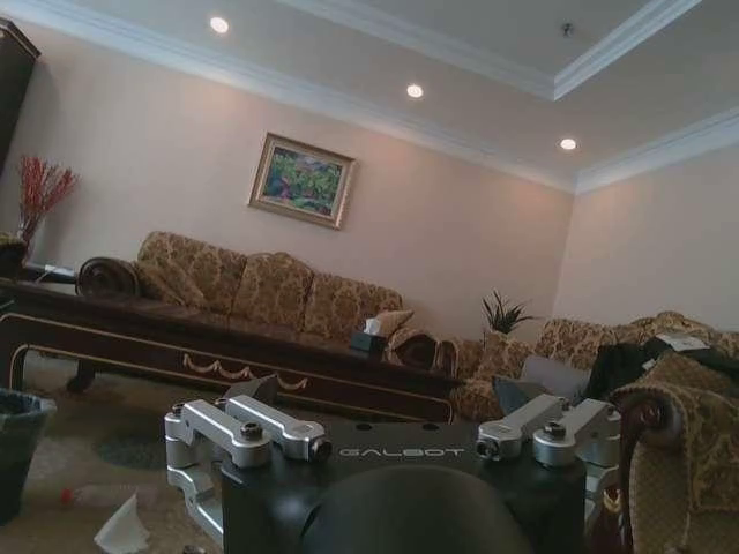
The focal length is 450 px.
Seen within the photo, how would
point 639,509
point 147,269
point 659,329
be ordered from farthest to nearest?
1. point 147,269
2. point 659,329
3. point 639,509

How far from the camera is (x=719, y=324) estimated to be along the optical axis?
2625 mm

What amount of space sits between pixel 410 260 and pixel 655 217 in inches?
74.83

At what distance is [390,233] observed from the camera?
3.932m

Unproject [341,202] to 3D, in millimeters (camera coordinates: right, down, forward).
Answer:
(-194, -655, 3830)

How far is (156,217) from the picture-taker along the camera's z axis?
3527mm

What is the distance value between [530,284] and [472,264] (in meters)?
0.608

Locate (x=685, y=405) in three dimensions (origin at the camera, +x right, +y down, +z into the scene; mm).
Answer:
(948, 373, 1317)

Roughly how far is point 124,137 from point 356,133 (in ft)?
6.106

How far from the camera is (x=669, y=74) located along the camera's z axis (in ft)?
8.845

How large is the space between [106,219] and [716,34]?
4054 mm

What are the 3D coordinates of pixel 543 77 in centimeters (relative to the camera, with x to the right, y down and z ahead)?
(127.5, -143.9, 318.8)

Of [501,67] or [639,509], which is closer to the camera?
[639,509]

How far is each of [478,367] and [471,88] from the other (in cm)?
205.8

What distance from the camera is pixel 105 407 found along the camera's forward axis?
1.992 meters

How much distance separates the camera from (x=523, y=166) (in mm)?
4249

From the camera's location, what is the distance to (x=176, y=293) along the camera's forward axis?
110.88 inches

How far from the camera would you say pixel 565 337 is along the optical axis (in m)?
2.763

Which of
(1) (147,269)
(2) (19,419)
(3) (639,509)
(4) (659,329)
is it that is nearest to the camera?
(2) (19,419)

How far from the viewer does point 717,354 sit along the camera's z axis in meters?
1.550

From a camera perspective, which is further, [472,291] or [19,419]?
[472,291]

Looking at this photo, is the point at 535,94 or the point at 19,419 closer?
the point at 19,419

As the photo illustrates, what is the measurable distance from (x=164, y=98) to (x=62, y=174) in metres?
0.965
